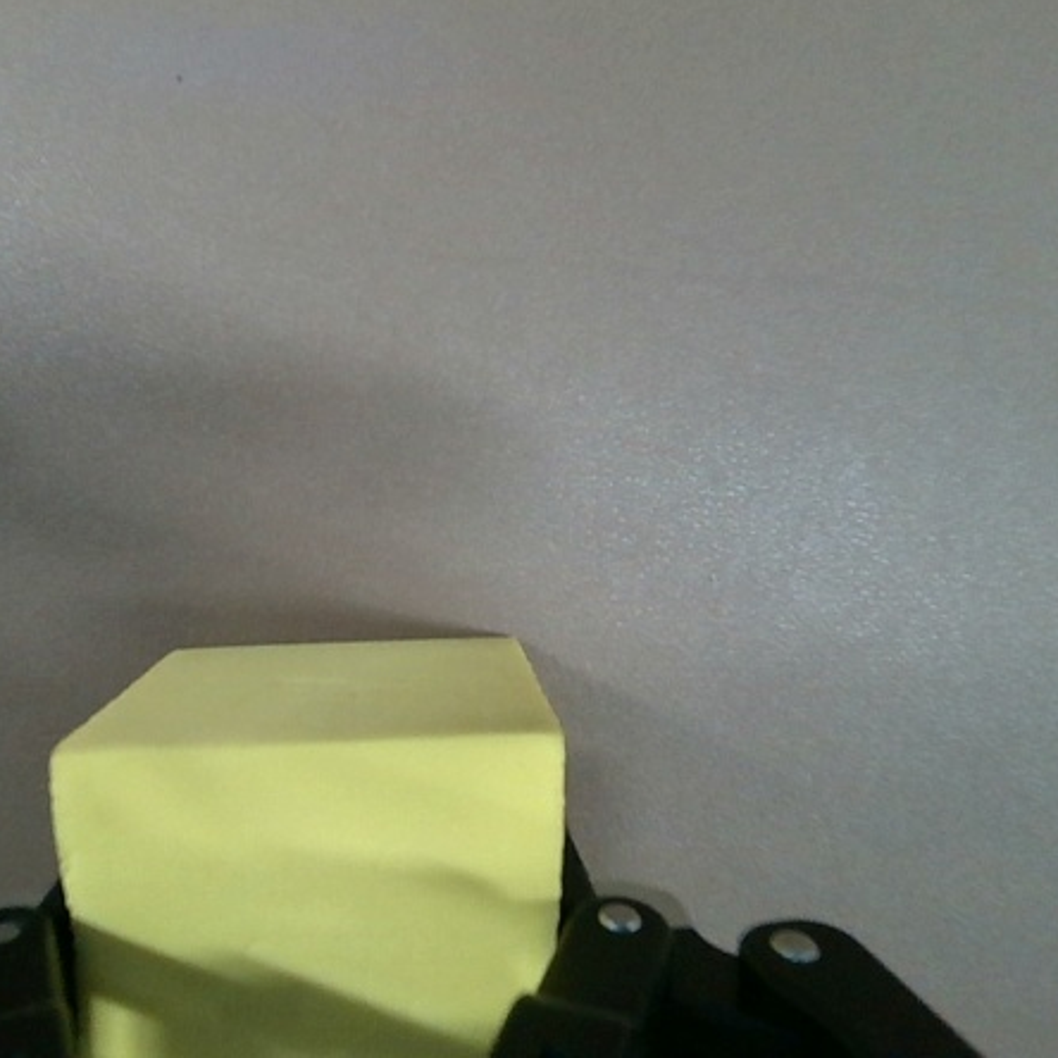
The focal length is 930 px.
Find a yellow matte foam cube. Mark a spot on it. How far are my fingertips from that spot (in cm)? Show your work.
Where the fingertips would meet: at (338, 825), depth ≈ 16.4 cm
Yellow matte foam cube: at (310, 832), depth ≈ 10.9 cm
Forward = object depth - fingertip depth = 10.9 - 16.4 = -5.5 cm
Right of the fingertips ≈ 0.0 cm
Down from the fingertips ≈ -1.9 cm
Straight-line distance = √(forward² + right² + down²) = √((-5.5)² + 0.0² + (-1.9)²) = 5.8 cm
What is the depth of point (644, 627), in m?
0.167
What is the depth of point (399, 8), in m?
0.165
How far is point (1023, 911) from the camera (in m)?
0.168
